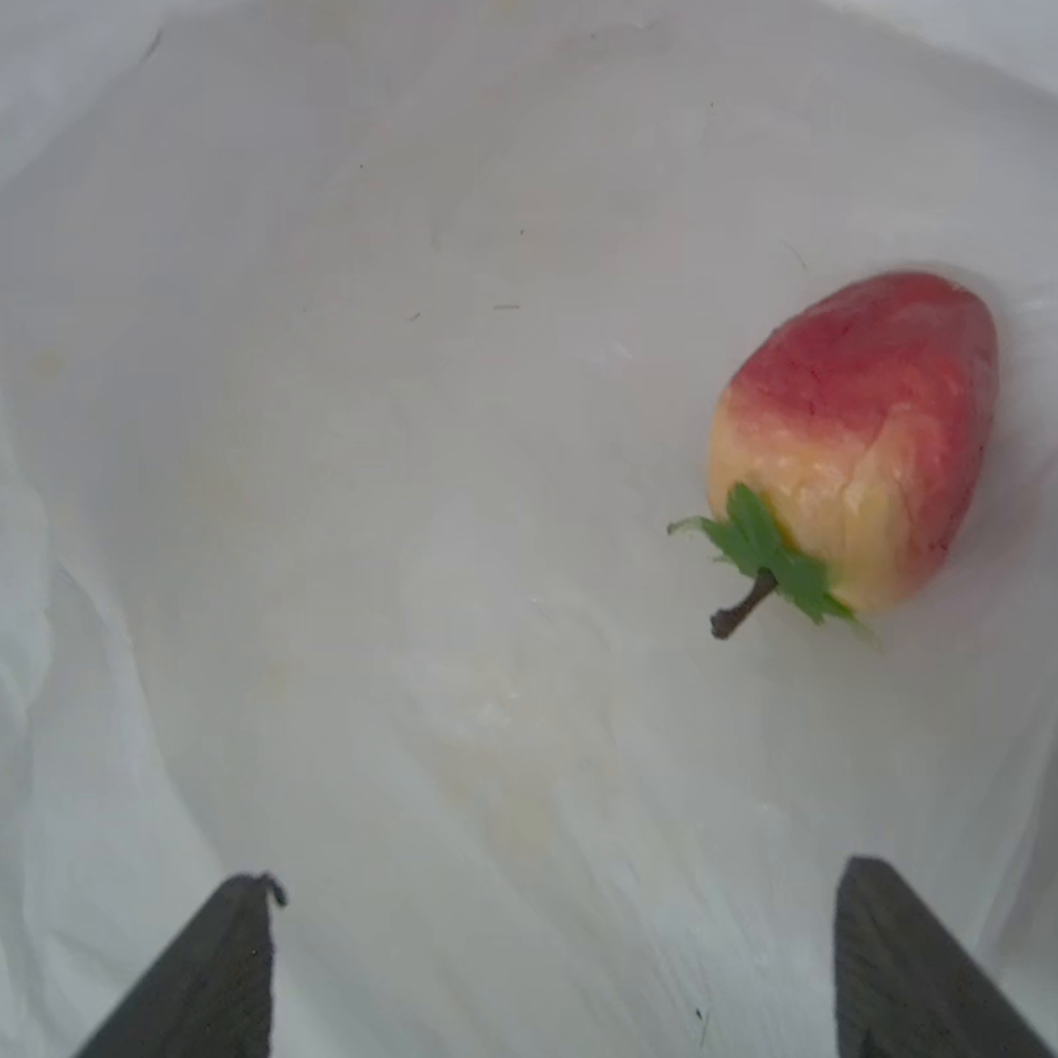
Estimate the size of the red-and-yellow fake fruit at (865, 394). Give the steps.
Actual size: about 7.3 cm
Edge pixels: (790, 599), (911, 272)
Apparent size = sqrt((911 - 790)^2 + (599 - 272)^2) = 349 px
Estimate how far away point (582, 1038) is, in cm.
19.0
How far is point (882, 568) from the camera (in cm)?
16.8
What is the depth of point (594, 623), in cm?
21.9
